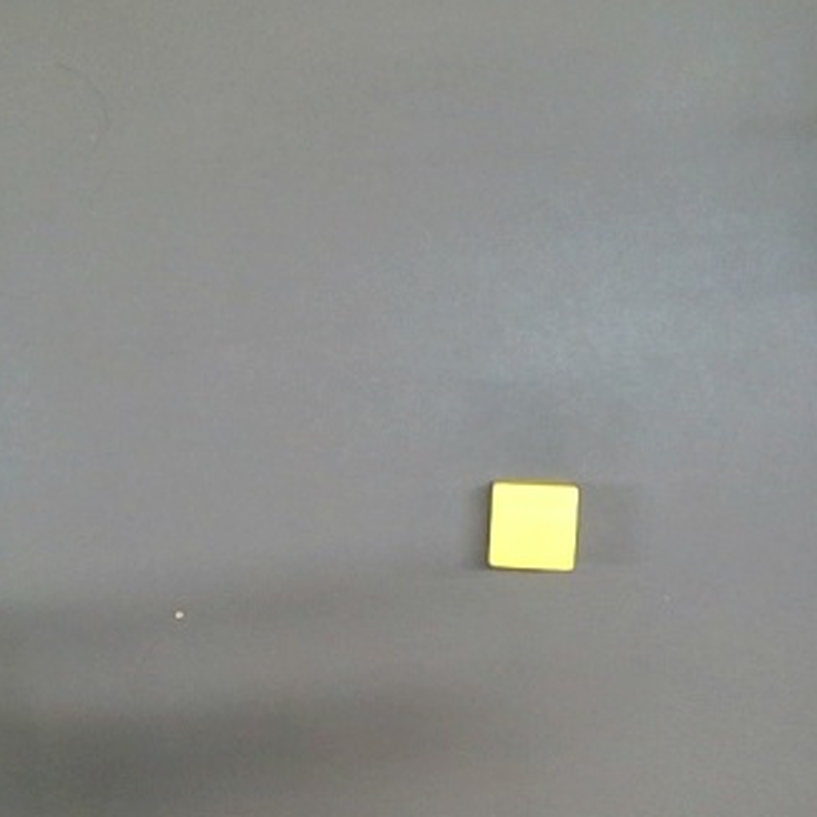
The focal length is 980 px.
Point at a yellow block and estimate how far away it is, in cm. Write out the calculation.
Pixel: (531, 516)
Endpoints: (492, 524), (578, 528)
Apparent span = √((578 - 492)² + (528 - 524)²) = 86 px
Real span ≈ 5.0 cm
Depth = focal length · real span / apparent span = 980 · 5.0 / 86 = 57.0 cm
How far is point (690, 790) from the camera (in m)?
0.633
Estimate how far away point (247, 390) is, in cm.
61.2
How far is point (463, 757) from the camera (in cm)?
63.6
